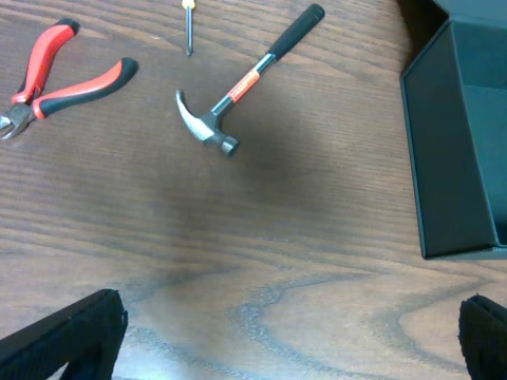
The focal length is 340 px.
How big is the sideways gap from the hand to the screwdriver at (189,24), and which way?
Left 9.3cm
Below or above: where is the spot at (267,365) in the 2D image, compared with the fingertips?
Below
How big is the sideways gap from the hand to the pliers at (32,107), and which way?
Left 19.2cm
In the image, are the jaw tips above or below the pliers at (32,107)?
Below
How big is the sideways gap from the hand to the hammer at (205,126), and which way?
Left 7.0cm
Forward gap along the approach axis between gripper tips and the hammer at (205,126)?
Around 19.4cm
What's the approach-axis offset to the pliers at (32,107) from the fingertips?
Around 18.0cm
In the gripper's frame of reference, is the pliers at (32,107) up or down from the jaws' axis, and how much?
Up 1.7cm
